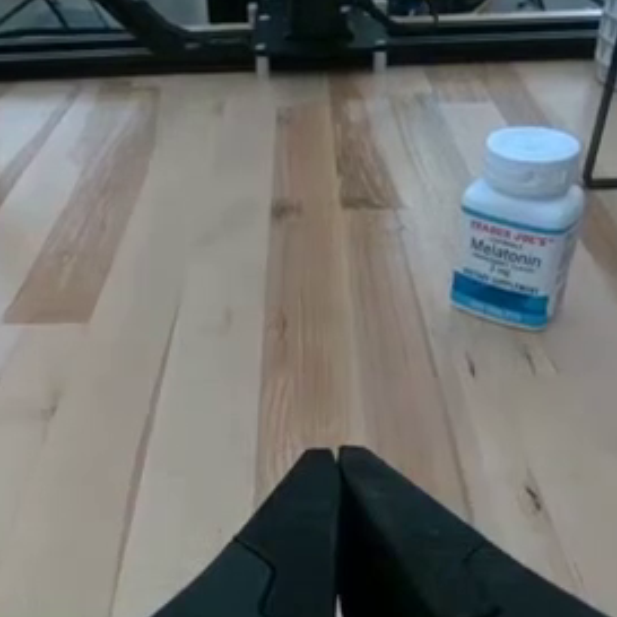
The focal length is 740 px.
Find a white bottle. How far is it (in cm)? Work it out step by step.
Location: (525, 200)
Endpoints: (503, 322), (535, 126)
Apparent span = √((535 − 503)² + (322 − 126)²) = 199 px
True span ≈ 8.9 cm
Distance = focal length × true span ÷ apparent span = 740 × 8.9 ÷ 199 = 33.1 cm
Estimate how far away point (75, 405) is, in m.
0.317
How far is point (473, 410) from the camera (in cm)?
30.5
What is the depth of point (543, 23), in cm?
70.2
